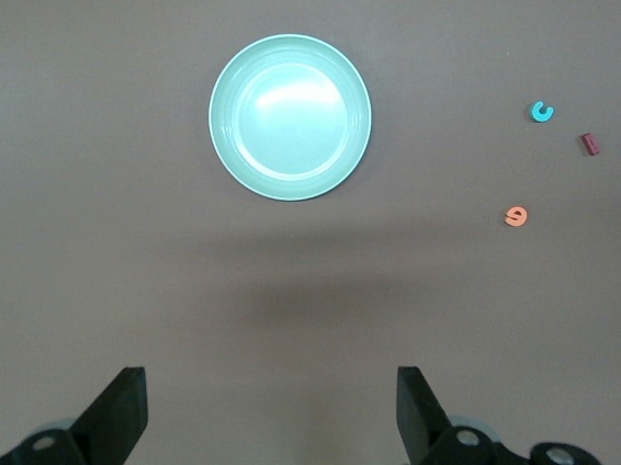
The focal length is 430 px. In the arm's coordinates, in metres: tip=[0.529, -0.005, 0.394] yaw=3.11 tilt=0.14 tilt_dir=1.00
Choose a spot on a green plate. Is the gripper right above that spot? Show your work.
Green plate: pixel (290, 111)
Where the gripper would land: (313, 199)
Error right in the image ≈ -0.028 m
Error up in the image ≈ 0.112 m
Image right, in the arm's axes = (cos(yaw), sin(yaw)) = (cos(3.11), sin(3.11)) = (-1.000, 0.032)
Image up, in the arm's axes = (-sin(yaw), cos(yaw)) = (-0.032, -1.000)
Move = error right * image right + error up * image up = -0.028 * (-1.000, 0.032) + 0.112 * (-0.032, -1.000) = (0.024, -0.113) m
Target = tip + move = (0.529, -0.005) + (0.024, -0.113) = (0.553, -0.118) m
Distance to move = sqrt(0.024^2 + (-0.113)^2) = 0.116 m
Lined up (within 0.02 m)? 0.116 >= 0.02, so no
